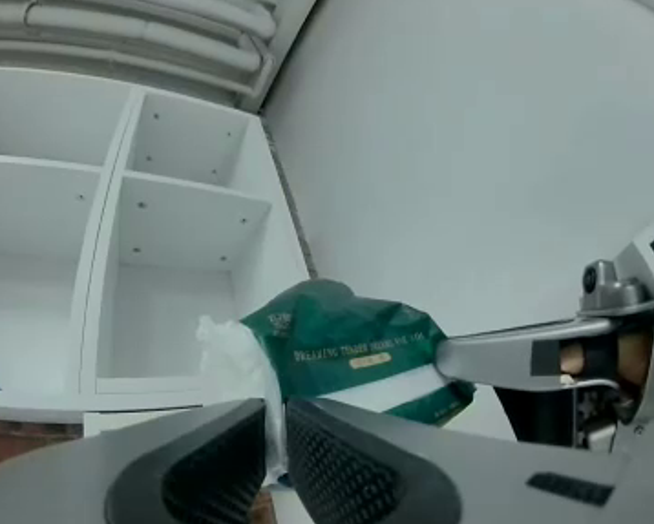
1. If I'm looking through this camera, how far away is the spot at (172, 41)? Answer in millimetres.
790 mm, roughly.
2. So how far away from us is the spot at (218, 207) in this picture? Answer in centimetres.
Approximately 44.2 cm.
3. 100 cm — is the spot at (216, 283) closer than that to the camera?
Yep
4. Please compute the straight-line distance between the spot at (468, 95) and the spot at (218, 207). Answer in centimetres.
Close to 58.7 cm.
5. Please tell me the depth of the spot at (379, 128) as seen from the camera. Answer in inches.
30.2 in, roughly.
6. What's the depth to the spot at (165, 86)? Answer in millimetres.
Depth: 976 mm.
